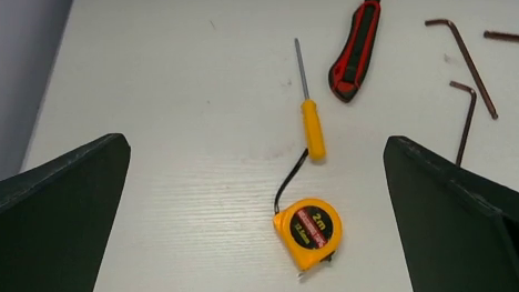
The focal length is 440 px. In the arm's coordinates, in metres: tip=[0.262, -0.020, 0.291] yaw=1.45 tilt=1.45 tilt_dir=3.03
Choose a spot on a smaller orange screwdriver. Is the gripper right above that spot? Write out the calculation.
Smaller orange screwdriver: pixel (312, 123)
Where the gripper would land: (277, 283)
Offset right in the image ≈ 0.037 m
Offset up in the image ≈ 0.154 m
Image right, in the arm's axes = (cos(yaw), sin(yaw)) = (cos(1.45), sin(1.45)) = (0.121, 0.993)
Image up, in the arm's axes = (-sin(yaw), cos(yaw)) = (-0.993, 0.121)
Move = offset right * image right + offset up * image up = 0.037 * (0.121, 0.993) + 0.154 * (-0.993, 0.121) = (-0.148, 0.055) m
Goal = tip + move = (0.262, -0.020) + (-0.148, 0.055) = (0.114, 0.035) m
Length of the move = sqrt((-0.148)^2 + 0.055^2) = 0.158 m
Lined up (within 0.02 m)? 0.158 >= 0.02, so no
